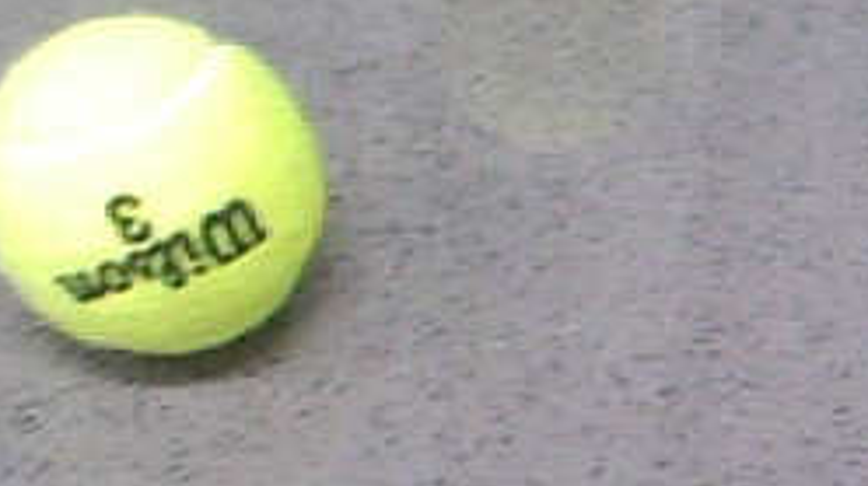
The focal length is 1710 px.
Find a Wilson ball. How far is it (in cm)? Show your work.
Pixel: (152, 169)
Endpoints: (148, 15), (148, 351)
Span in pixels = 351 − 15 = 336 px
Actual span ≈ 6.7 cm
Depth = focal length × actual span / span in pixels = 1710 × 6.7 / 336 = 34.1 cm
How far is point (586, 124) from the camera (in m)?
0.447
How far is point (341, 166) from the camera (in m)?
0.429
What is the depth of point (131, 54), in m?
0.338
